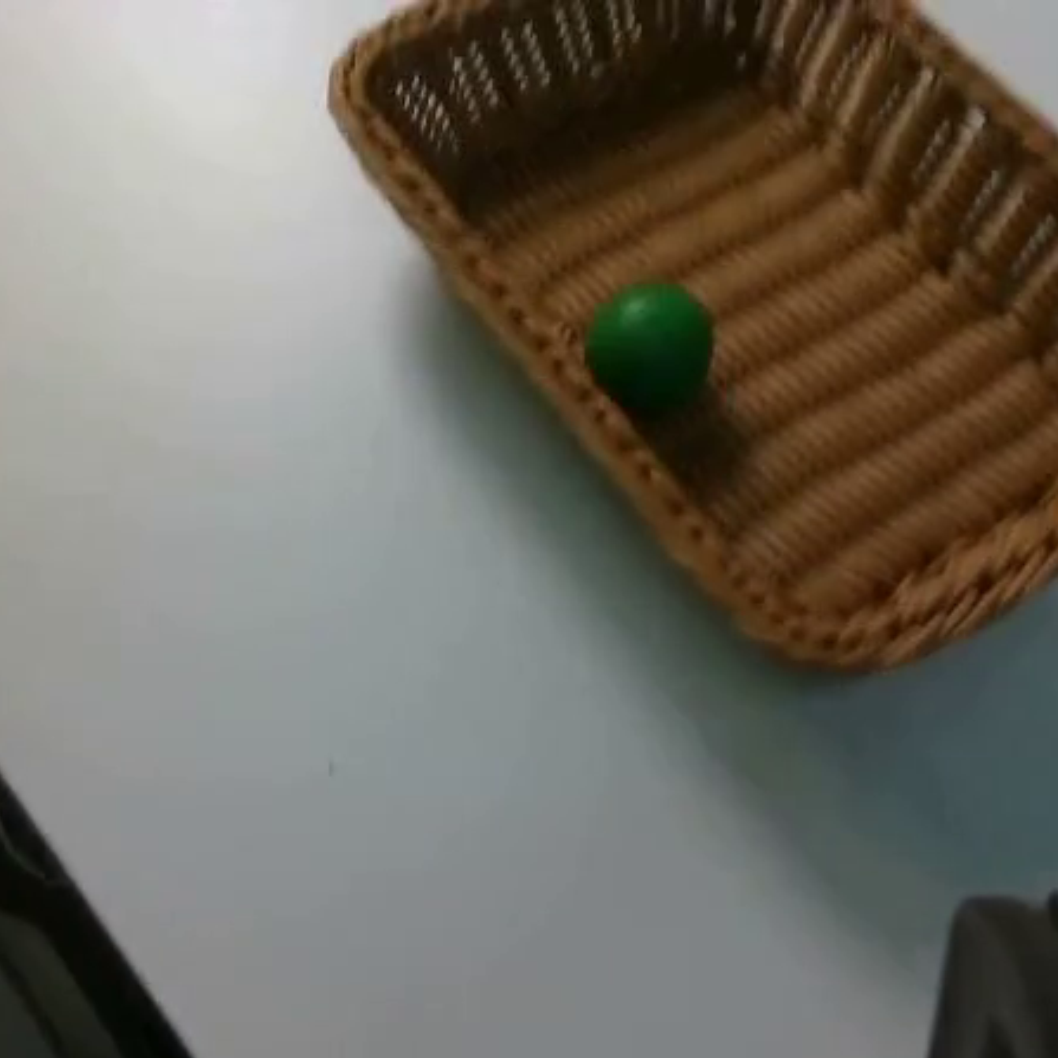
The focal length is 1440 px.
(1) I'm about to grab the green ball. How wide is it in inches? Reply in plain English.
Solution: The breadth of the green ball is about 1.6 inches.
(2) Roughly how far is the green ball @ (649, 344) from the basket @ (976, 368) in the actual scene in inches? Reply in plain English.
Solution: The distance separating the green ball @ (649, 344) and the basket @ (976, 368) is roughly 4.9 inches.
(3) Work out how far the green ball is from the camera's viewpoint. Report lengths in inches. Reply in plain English.
Solution: From the lens, the green ball is about 18.0 inches away.
